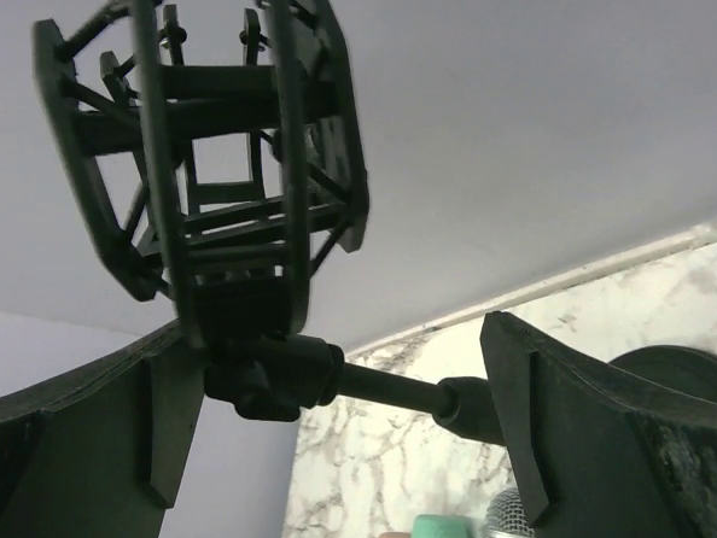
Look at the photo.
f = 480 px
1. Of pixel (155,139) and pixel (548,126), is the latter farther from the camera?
yes
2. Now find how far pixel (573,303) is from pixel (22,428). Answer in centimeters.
32.6 cm
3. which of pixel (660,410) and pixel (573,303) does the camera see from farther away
pixel (573,303)
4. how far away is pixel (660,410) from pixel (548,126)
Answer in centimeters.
18.1 cm
